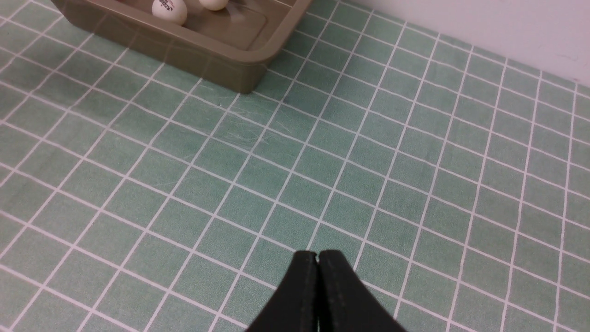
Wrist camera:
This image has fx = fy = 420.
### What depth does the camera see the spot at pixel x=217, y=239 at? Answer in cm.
39.4 cm

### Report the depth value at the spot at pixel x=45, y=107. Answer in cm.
43.9 cm

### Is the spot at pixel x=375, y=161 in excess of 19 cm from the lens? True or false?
true

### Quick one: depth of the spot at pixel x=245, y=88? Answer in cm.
46.9 cm

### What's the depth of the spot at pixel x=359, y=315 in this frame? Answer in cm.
8.1 cm

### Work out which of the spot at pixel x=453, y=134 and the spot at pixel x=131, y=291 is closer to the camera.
the spot at pixel x=131, y=291

